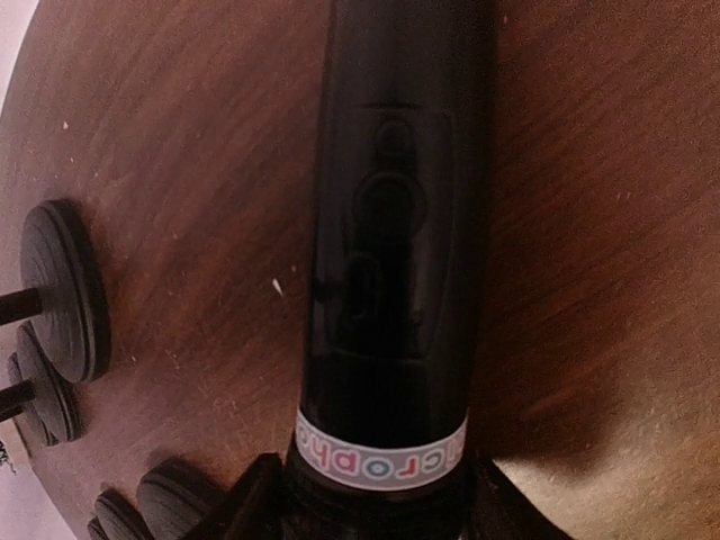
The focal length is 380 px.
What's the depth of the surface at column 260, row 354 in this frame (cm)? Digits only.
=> 12.2
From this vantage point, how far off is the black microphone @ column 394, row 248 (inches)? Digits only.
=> 2.5
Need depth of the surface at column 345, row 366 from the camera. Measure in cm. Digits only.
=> 6.6
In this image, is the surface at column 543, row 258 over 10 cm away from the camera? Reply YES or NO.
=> NO
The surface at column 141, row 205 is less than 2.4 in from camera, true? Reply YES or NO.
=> NO
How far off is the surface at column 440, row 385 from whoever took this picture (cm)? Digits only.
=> 6.6
